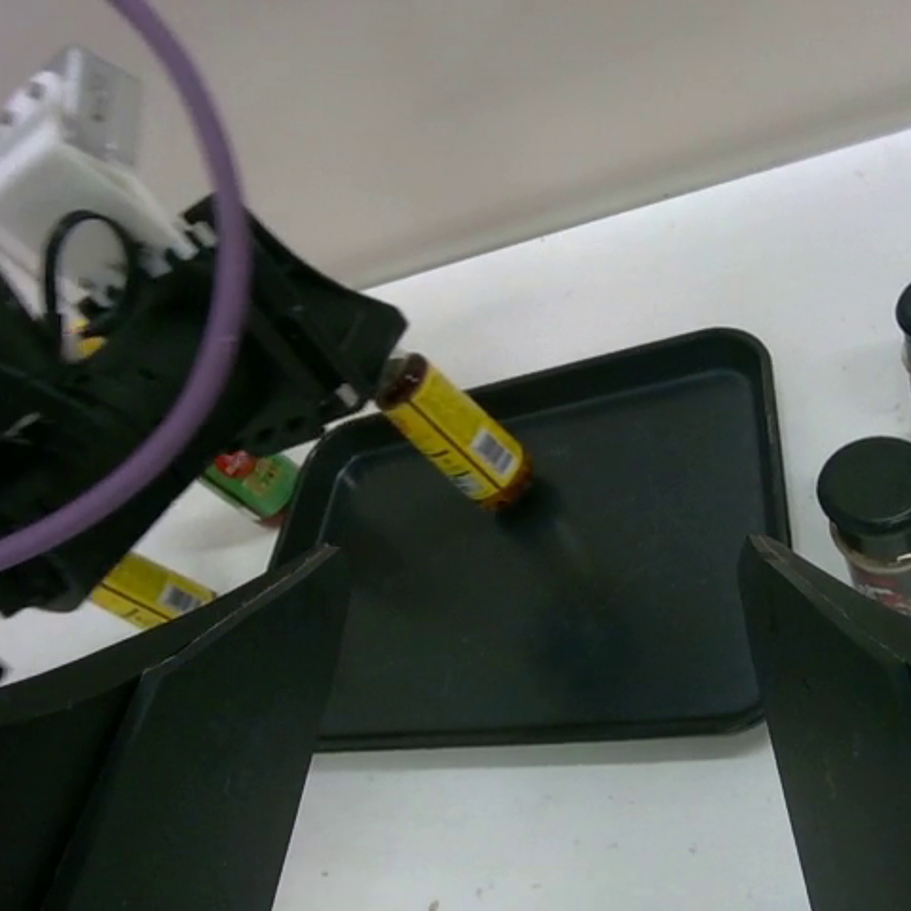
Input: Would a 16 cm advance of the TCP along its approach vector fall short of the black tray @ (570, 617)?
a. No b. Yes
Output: a
